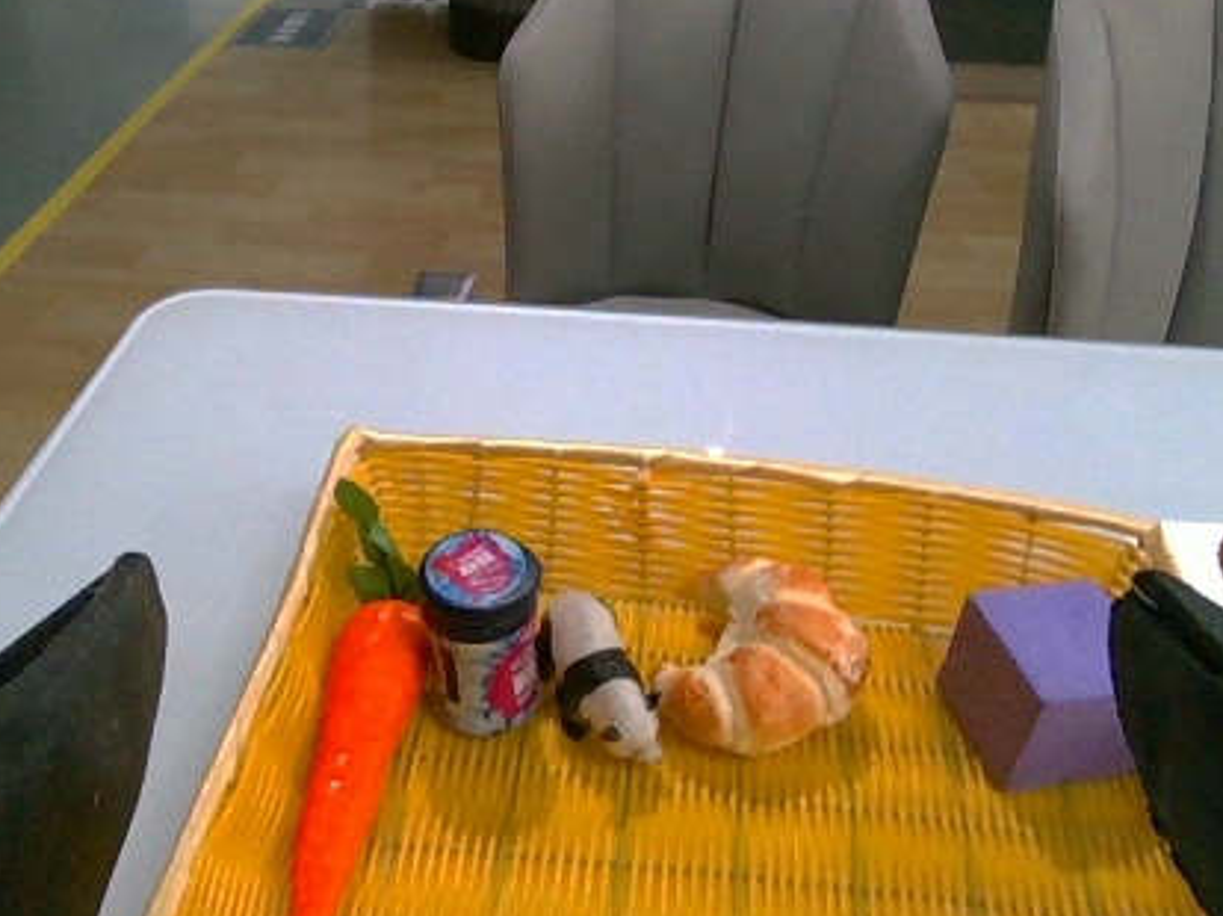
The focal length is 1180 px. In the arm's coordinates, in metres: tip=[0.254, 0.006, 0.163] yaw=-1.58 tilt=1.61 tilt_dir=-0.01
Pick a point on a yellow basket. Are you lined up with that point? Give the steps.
Yellow basket: pixel (757, 899)
Spot straight below the gripper: below the picture
Error right in the picture: about 0.090 m
Error up in the picture: about 0.212 m
Picture right, in the arm's axes = (cos(yaw), sin(yaw)) = (cos(-1.58), sin(-1.58)) = (-0.009, -1.000)
Picture up, in the arm's axes = (-sin(yaw), cos(yaw)) = (1.000, -0.009)
Move = error right * picture right + error up * picture up = 0.090 * (-0.009, -1.000) + 0.212 * (1.000, -0.009) = (0.211, -0.092) m
Goal = tip + move = (0.254, 0.006) + (0.211, -0.092) = (0.465, -0.086) m
Length of the move = sqrt(0.211^2 + (-0.092)^2) = 0.230 m
Lined up (within 0.02 m)? 0.230 >= 0.02, so no
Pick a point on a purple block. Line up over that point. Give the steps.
Purple block: pixel (1035, 681)
Spot straight below the gripper: below the picture
Error right in the picture: about 0.197 m
Error up in the picture: about 0.260 m
Picture right, in the arm's axes = (cos(yaw), sin(yaw)) = (cos(-1.58), sin(-1.58)) = (-0.009, -1.000)
Picture up, in the arm's axes = (-sin(yaw), cos(yaw)) = (1.000, -0.009)
Move = error right * picture right + error up * picture up = 0.197 * (-0.009, -1.000) + 0.260 * (1.000, -0.009) = (0.258, -0.199) m
Goal = tip + move = (0.254, 0.006) + (0.258, -0.199) = (0.512, -0.193) m
Length of the move = sqrt(0.258^2 + (-0.199)^2) = 0.326 m
Lined up before the move (within 0.02 m)? 0.326 >= 0.02, so no
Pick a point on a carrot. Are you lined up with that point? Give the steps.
Carrot: pixel (355, 772)
Spot straight below the gripper: below the picture
Error right in the picture: about -0.062 m
Error up in the picture: about 0.244 m
Picture right, in the arm's axes = (cos(yaw), sin(yaw)) = (cos(-1.58), sin(-1.58)) = (-0.009, -1.000)
Picture up, in the arm's axes = (-sin(yaw), cos(yaw)) = (1.000, -0.009)
Move = error right * picture right + error up * picture up = -0.062 * (-0.009, -1.000) + 0.244 * (1.000, -0.009) = (0.245, 0.060) m
Goal = tip + move = (0.254, 0.006) + (0.245, 0.060) = (0.499, 0.066) m
Length of the move = sqrt(0.245^2 + 0.060^2) = 0.252 m
Lined up (within 0.02 m)? 0.252 >= 0.02, so no
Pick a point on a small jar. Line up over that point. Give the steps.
Small jar: pixel (482, 630)
Spot straight below the gripper: below the picture
Error right in the picture: about -0.016 m
Error up in the picture: about 0.273 m
Picture right, in the arm's axes = (cos(yaw), sin(yaw)) = (cos(-1.58), sin(-1.58)) = (-0.009, -1.000)
Picture up, in the arm's axes = (-sin(yaw), cos(yaw)) = (1.000, -0.009)
Move = error right * picture right + error up * picture up = -0.016 * (-0.009, -1.000) + 0.273 * (1.000, -0.009) = (0.273, 0.014) m
Goal = tip + move = (0.254, 0.006) + (0.273, 0.014) = (0.527, 0.020) m
Length of the move = sqrt(0.273^2 + 0.014^2) = 0.273 m
Lined up before the move (within 0.02 m)? 0.273 >= 0.02, so no
